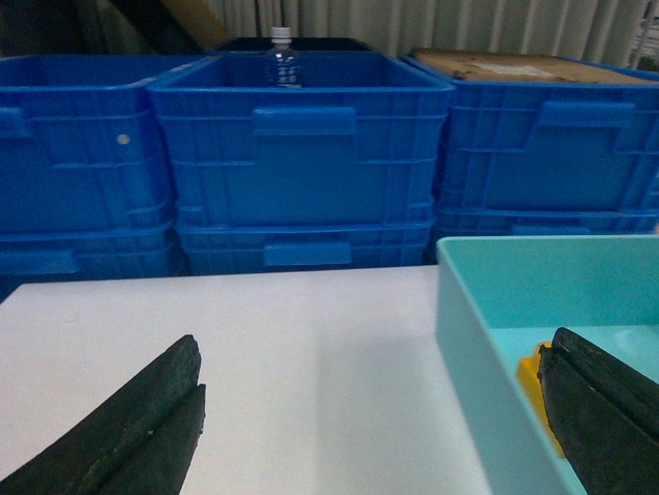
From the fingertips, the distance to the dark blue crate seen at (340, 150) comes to 38 cm.
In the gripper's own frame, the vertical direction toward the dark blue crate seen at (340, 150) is down.
